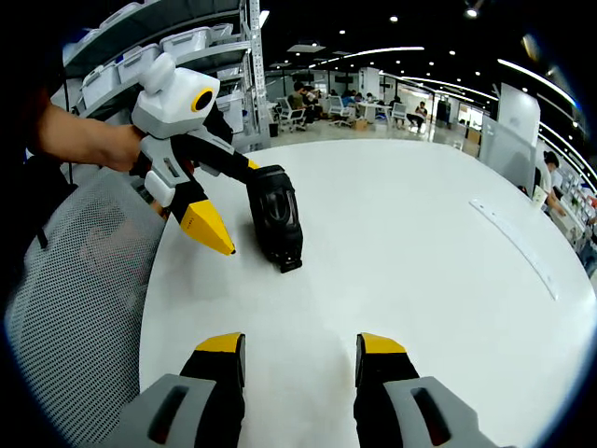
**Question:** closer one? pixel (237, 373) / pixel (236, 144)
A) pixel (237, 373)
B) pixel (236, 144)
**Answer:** A)

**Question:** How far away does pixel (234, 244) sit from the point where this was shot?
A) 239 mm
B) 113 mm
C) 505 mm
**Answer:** A)

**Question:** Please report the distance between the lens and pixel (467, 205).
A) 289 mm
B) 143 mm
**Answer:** A)

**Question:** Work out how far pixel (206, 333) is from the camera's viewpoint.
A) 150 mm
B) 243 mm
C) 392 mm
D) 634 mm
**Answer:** A)

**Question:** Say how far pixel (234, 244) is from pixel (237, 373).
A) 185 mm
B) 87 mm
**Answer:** A)

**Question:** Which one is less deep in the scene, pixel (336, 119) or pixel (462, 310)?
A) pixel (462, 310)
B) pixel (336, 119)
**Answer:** A)

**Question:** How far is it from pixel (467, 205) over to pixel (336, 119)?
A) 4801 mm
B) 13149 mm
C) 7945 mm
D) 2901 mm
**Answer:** A)

